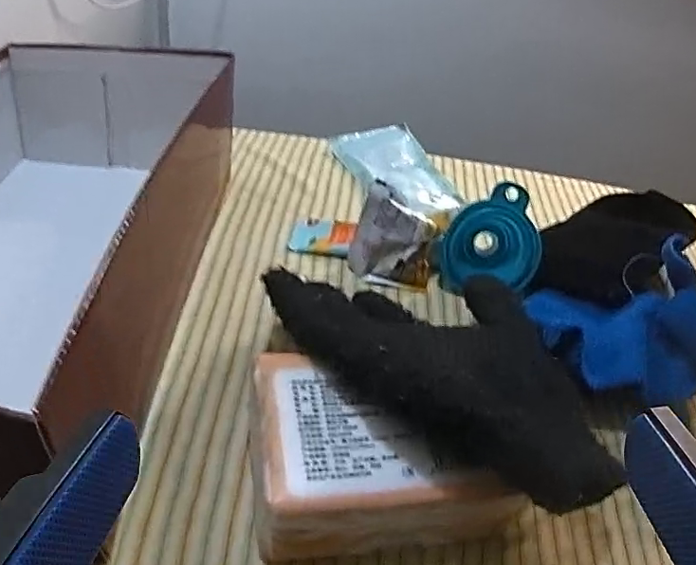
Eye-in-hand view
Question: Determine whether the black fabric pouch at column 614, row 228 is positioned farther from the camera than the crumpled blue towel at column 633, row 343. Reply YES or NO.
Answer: YES

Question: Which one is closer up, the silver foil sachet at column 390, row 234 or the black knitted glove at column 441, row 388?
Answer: the black knitted glove

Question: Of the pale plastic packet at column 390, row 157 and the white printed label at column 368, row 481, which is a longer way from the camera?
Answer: the pale plastic packet

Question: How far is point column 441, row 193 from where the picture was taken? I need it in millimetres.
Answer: 428 millimetres

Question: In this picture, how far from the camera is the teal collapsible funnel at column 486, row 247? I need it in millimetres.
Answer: 368 millimetres

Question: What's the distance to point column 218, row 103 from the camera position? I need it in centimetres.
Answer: 35.5 centimetres

